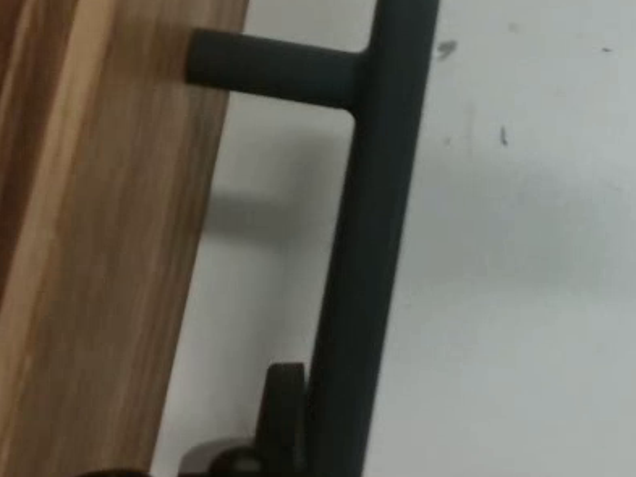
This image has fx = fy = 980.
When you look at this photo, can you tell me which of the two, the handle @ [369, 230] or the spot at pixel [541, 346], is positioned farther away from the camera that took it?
spot at pixel [541, 346]
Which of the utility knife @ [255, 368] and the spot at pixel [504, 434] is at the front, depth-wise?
No utility knife in view.
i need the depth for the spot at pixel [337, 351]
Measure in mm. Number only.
218
